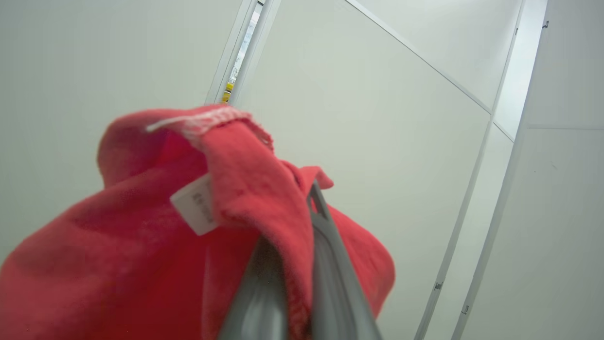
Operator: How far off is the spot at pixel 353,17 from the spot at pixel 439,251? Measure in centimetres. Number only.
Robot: 91.8
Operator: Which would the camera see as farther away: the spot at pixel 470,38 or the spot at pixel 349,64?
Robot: spot at pixel 470,38
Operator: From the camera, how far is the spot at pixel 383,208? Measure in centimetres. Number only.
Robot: 81.6
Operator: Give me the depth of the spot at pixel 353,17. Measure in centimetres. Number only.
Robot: 63.1
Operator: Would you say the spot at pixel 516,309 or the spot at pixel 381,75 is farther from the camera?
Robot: spot at pixel 516,309
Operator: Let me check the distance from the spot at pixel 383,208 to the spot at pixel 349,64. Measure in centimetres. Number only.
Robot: 47.7
